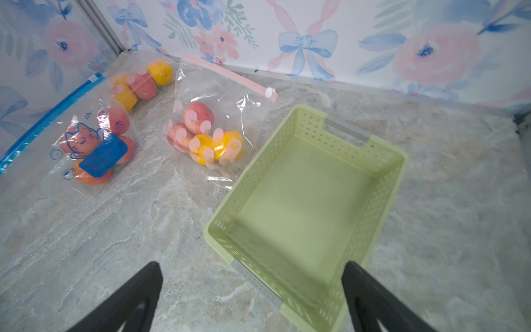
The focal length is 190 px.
how far is the basket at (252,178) off the gripper centerline, left or right in inches? Use signs: + is right.
-0.2
how much further does the gripper need to advance to be level with the basket
Measure in inches.
9.7
